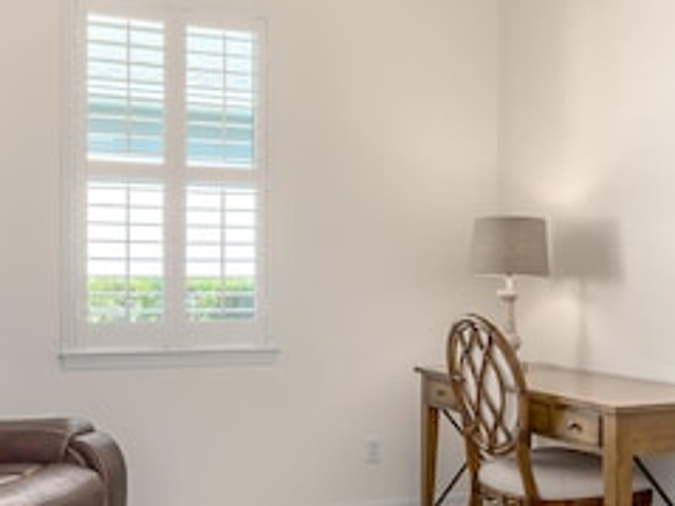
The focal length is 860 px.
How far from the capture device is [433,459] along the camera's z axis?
3.61 meters

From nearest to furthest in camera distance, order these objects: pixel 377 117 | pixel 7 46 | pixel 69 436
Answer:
pixel 69 436, pixel 7 46, pixel 377 117

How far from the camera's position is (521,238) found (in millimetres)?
3544

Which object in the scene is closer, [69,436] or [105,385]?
[69,436]

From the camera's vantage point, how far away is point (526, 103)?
13.2 feet

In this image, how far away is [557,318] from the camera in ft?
12.3

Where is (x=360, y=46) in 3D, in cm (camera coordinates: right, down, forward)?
(9, -92, 396)

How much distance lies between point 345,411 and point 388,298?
0.55 meters

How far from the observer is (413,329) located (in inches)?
158

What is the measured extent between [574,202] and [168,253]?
171cm

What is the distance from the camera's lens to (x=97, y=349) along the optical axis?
11.2ft

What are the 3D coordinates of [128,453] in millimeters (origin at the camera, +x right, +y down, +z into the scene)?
(-864, 828, 3464)

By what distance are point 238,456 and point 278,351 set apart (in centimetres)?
48

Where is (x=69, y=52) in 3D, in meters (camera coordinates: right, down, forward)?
(-1.07, -0.79, 3.44)

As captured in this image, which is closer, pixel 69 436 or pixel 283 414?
pixel 69 436

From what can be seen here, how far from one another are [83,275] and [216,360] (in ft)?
2.15

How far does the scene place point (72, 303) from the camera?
339 centimetres

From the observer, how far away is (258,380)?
3699 millimetres

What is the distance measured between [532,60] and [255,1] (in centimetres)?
127

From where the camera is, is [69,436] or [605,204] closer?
[69,436]

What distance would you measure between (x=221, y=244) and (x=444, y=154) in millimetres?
1169

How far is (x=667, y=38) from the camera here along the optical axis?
3.25 metres

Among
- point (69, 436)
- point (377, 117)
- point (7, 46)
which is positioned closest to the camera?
point (69, 436)
